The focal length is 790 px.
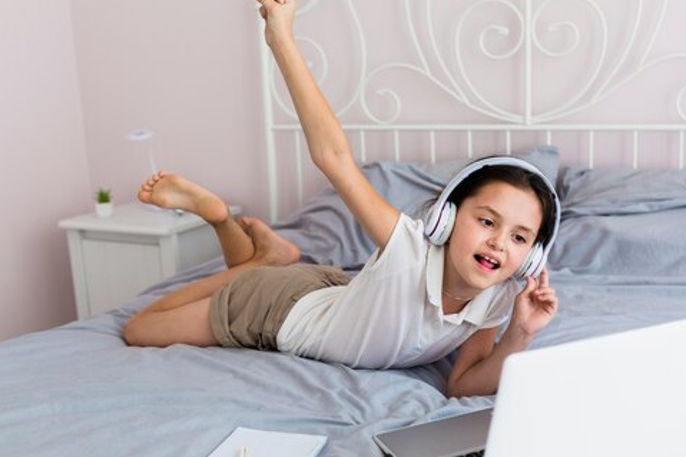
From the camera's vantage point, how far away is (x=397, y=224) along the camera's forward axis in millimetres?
1282

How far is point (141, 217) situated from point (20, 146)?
55cm

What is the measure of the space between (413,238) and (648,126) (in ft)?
3.88

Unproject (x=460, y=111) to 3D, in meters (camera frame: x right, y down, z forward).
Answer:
(0.36, -0.36, 2.46)

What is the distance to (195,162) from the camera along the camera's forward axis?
293cm

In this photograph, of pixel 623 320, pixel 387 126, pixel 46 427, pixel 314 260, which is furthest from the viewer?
pixel 387 126

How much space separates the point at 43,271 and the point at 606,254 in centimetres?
203

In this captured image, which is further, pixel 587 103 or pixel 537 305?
pixel 587 103

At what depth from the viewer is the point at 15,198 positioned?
9.26 ft

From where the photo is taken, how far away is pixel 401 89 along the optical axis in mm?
2539

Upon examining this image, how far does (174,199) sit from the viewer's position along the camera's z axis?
74.5 inches

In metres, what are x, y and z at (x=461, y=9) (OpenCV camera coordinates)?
(0.36, -0.66, 2.40)

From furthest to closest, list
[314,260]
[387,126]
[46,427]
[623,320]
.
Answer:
[387,126]
[314,260]
[623,320]
[46,427]

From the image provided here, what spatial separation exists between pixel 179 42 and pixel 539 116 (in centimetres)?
132

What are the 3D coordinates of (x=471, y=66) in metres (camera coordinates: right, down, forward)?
(0.39, -0.49, 2.42)

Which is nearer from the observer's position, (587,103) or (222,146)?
(587,103)

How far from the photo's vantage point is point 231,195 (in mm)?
2887

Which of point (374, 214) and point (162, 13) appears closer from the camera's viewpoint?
point (374, 214)

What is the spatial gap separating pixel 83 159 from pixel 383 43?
4.34 feet

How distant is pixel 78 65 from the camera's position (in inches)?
122

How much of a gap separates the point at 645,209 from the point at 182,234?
1.41m

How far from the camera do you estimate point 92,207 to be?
3177 millimetres

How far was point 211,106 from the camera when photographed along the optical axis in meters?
2.87
